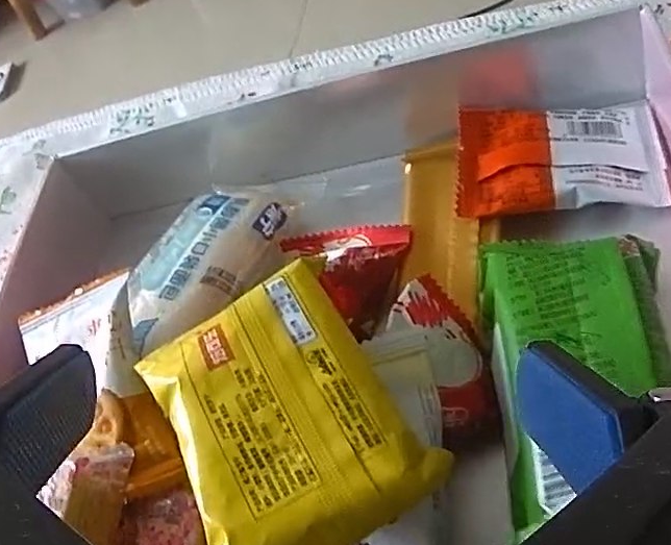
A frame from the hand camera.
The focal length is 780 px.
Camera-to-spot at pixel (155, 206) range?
0.332m

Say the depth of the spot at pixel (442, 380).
0.215m

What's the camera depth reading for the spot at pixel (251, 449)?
0.182m

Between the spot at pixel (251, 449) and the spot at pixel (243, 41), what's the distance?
0.904m

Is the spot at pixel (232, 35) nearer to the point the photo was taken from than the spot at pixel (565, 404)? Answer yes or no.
No

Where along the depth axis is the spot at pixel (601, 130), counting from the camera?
0.260m

